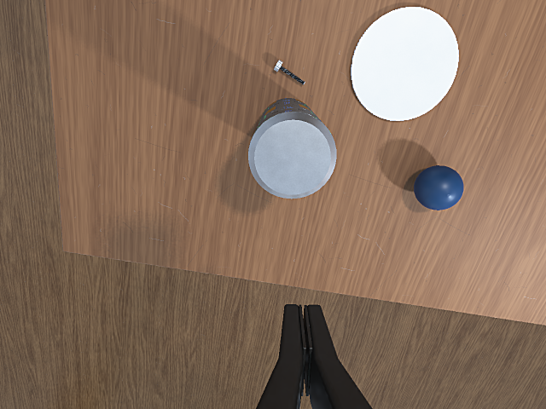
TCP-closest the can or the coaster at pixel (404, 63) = the can
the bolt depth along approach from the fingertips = 9.0 inches
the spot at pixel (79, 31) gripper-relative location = 7.2 inches to the left / 4.7 inches up / 9.3 inches forward
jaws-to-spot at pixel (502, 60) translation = 7.6 inches to the right / 3.7 inches up / 9.2 inches forward
